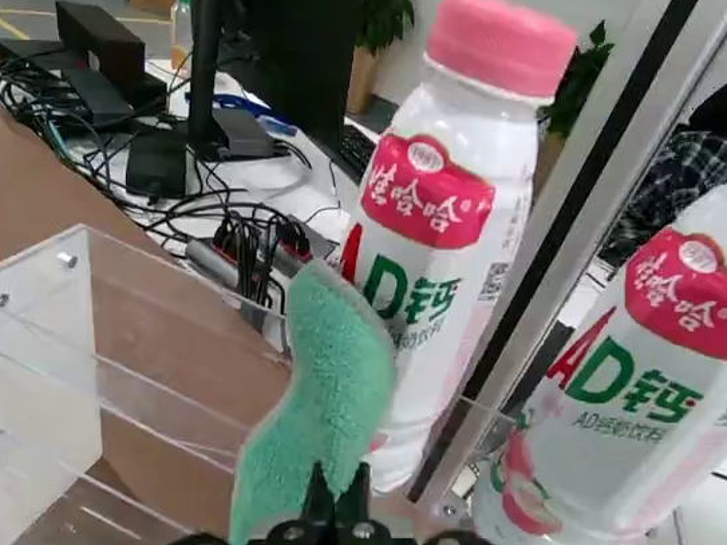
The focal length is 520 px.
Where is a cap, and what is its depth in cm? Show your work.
Position in the image: (496, 42)
Opposite edges: (435, 21), (566, 66)
Size in pixels = √((566 - 435)² + (66 - 21)²) = 139 px
Actual size ≈ 3.7 cm
Distance from the camera = focal length × actual size / size in pixels = 520 × 3.7 / 139 = 13.8 cm
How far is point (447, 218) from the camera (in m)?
0.15
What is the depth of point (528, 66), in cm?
13.4
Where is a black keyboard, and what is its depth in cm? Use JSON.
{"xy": [355, 149], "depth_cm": 105.0}
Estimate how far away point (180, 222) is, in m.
0.72
